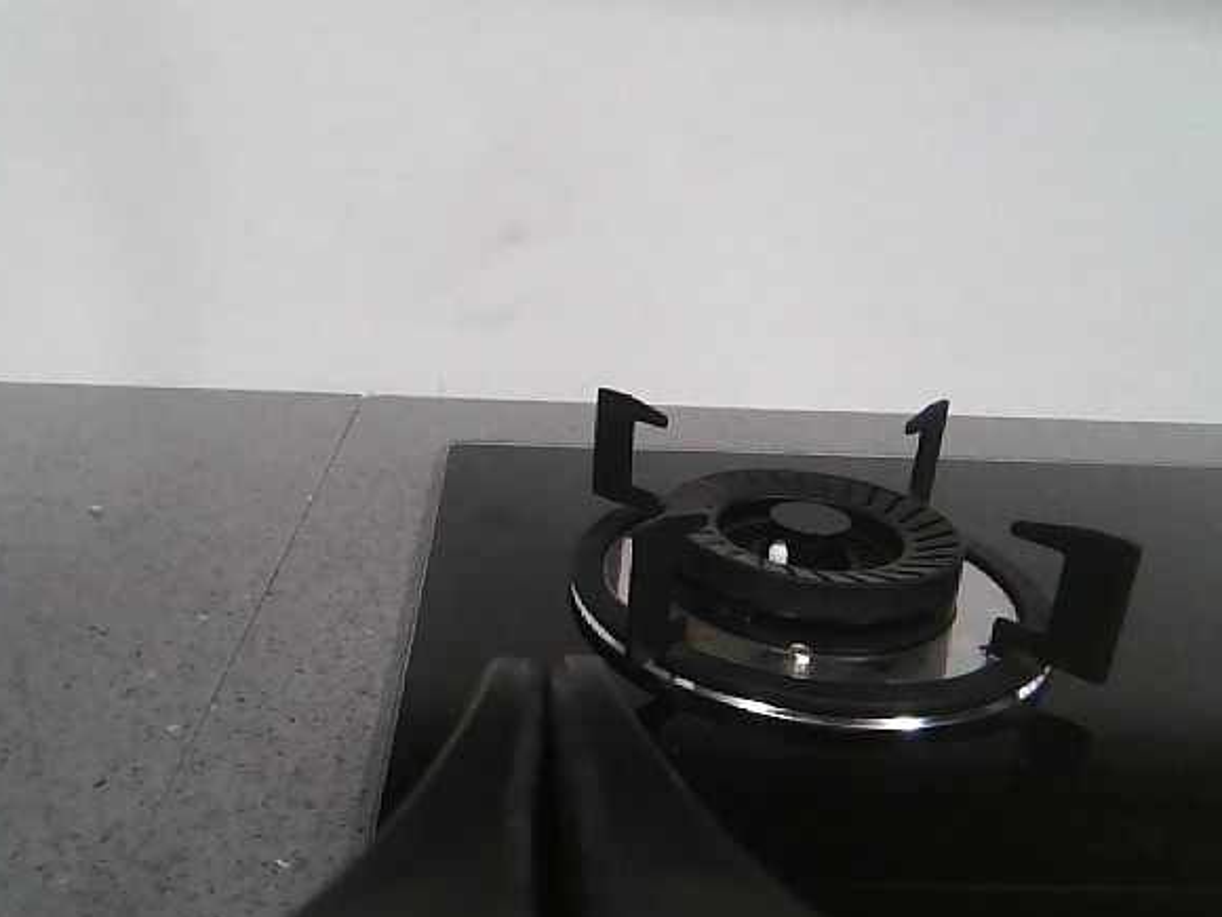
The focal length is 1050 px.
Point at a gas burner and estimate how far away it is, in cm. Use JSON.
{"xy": [816, 599], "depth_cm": 35.6}
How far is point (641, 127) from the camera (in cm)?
60.3
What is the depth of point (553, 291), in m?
0.634
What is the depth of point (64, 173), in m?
0.608
